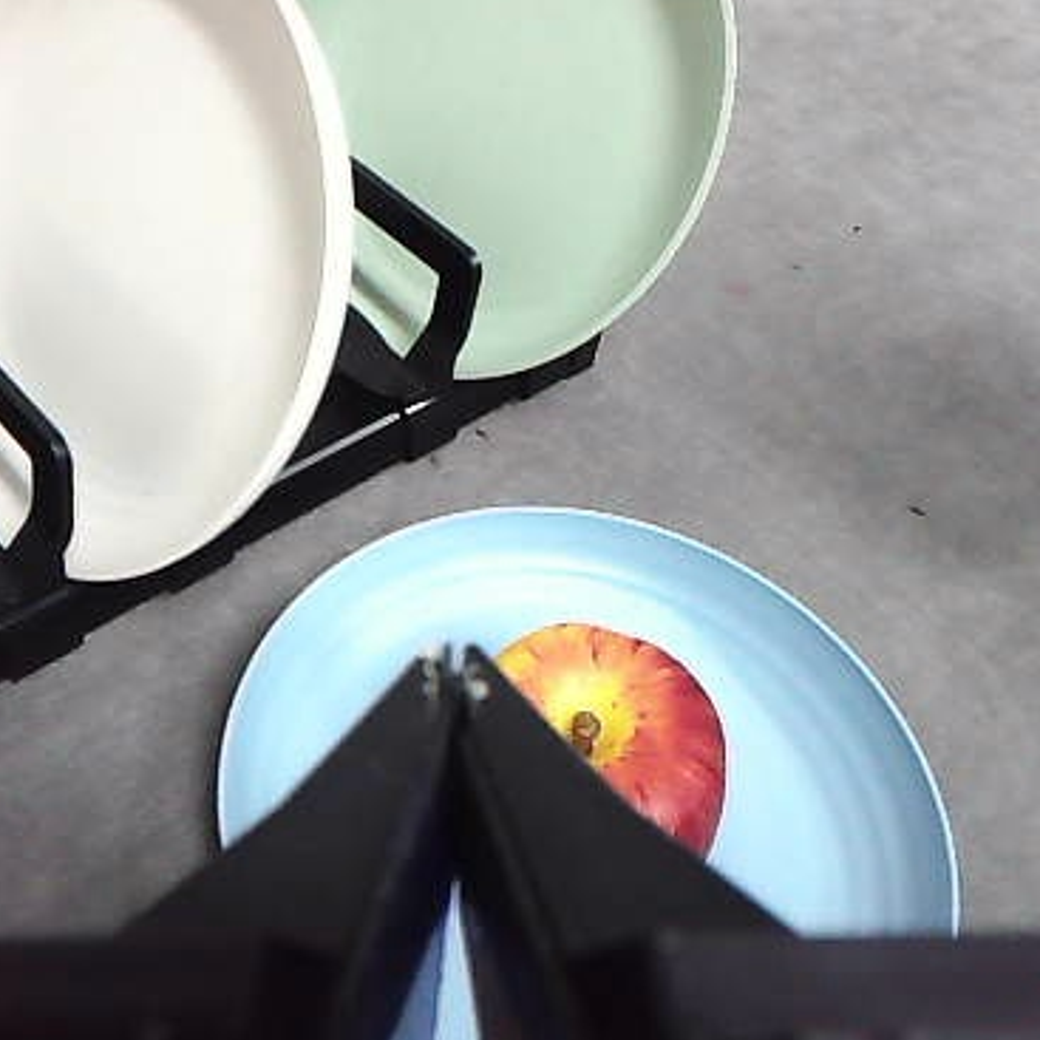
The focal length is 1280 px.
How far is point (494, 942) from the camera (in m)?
0.099
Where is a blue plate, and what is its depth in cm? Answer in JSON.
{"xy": [837, 837], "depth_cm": 36.7}
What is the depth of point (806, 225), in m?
0.611
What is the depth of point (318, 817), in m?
0.094
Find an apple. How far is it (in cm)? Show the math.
Pixel: (610, 690)
Edges: (549, 627), (721, 799)
Size in the image = √((721 - 549)² + (799 - 627)²) = 243 px
Real size ≈ 6.8 cm
Depth = focal length × real size / size in the image = 1280 × 6.8 / 243 = 35.8 cm
